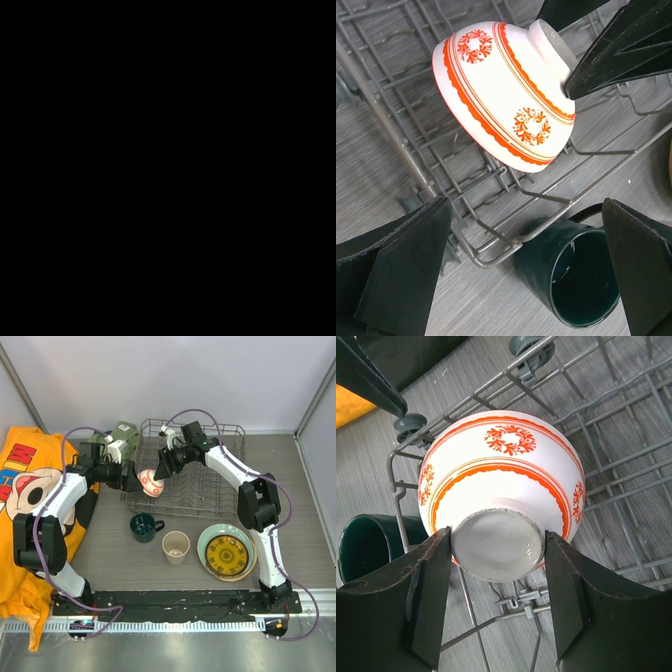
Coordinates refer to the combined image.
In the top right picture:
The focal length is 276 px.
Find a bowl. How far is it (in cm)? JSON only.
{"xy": [503, 98], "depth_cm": 15.0}
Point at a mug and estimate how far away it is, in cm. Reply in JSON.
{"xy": [577, 280], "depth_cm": 30.5}
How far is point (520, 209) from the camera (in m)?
0.302
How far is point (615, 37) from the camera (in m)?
0.136
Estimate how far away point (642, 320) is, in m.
0.096
